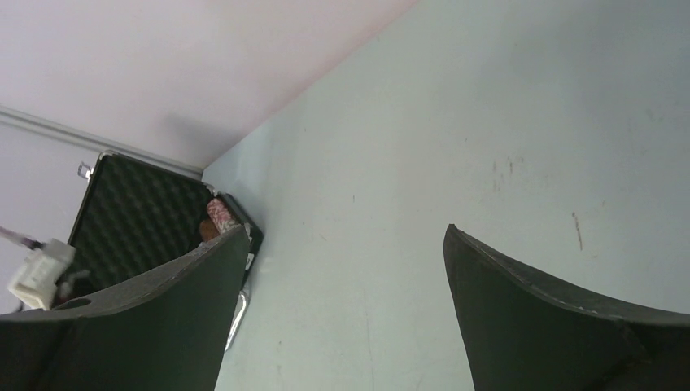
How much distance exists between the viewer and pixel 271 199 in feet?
1.942

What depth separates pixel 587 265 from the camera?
0.724 ft

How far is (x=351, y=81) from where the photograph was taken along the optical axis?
502mm

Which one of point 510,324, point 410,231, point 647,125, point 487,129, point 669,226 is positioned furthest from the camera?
point 410,231

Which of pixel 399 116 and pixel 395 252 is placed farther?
pixel 399 116

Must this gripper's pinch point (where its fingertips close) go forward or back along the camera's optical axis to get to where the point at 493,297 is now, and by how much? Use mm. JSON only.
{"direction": "back", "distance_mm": 49}

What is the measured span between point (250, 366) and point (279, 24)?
484 millimetres

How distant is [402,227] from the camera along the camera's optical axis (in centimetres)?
35.0

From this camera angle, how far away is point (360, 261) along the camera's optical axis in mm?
384

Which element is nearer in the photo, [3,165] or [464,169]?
[464,169]

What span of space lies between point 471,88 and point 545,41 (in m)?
0.069

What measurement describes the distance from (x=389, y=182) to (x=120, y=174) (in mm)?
534

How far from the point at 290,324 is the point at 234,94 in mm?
426

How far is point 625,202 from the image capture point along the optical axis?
0.706 feet

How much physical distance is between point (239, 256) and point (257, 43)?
0.473m

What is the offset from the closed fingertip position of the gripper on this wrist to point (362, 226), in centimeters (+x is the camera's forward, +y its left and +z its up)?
(24.7, -1.8, -1.7)

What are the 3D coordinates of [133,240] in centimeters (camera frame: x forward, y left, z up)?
(68.3, 42.2, -8.8)

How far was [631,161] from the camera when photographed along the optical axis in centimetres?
21.8

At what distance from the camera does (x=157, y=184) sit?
674 mm

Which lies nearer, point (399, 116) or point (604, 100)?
point (604, 100)

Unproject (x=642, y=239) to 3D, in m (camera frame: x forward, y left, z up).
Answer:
(0.204, -0.173, -0.025)

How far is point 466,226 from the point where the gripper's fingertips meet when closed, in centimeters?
17.8

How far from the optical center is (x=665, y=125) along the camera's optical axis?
210 mm

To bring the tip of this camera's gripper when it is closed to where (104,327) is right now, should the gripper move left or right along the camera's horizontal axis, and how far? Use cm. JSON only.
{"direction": "left", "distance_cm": 4.1}

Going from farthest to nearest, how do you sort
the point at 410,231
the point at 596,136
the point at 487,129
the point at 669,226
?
the point at 410,231, the point at 487,129, the point at 596,136, the point at 669,226

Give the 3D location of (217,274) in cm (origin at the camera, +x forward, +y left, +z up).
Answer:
(11.3, 4.2, -2.5)

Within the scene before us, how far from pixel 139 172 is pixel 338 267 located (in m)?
0.473
